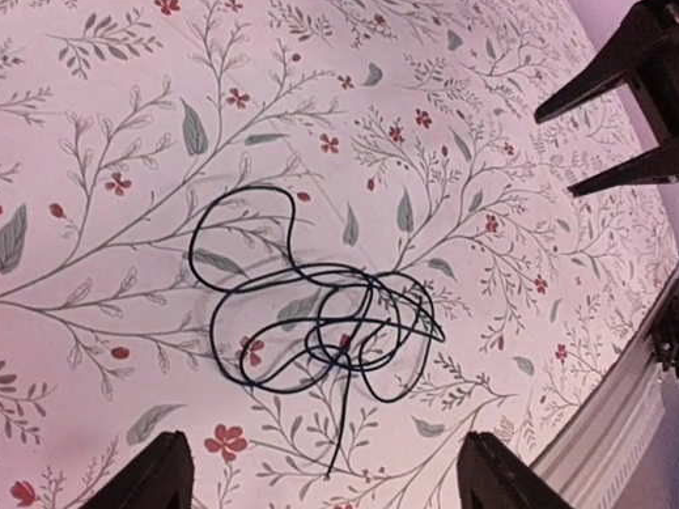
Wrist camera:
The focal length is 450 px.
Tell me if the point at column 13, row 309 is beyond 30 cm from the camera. no
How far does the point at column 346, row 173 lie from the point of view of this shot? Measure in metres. 0.27 m
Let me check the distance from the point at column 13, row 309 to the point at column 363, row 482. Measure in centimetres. 20 cm
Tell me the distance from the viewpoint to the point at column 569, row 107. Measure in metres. 0.19 m
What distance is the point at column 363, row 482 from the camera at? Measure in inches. 9 in
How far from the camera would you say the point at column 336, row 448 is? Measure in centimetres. 22 cm
